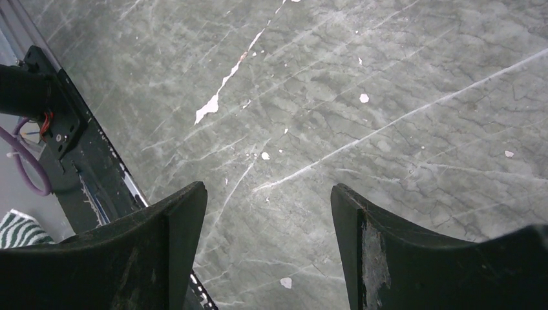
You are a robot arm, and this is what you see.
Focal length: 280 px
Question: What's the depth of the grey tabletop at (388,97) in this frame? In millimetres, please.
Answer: about 206 millimetres

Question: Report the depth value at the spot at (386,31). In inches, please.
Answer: about 8.3 inches

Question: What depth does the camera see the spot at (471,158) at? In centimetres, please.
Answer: about 18.0 centimetres

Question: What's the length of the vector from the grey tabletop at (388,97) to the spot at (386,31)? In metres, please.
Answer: about 0.051 metres

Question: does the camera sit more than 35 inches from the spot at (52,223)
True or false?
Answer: false

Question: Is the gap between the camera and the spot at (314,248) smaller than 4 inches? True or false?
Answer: false

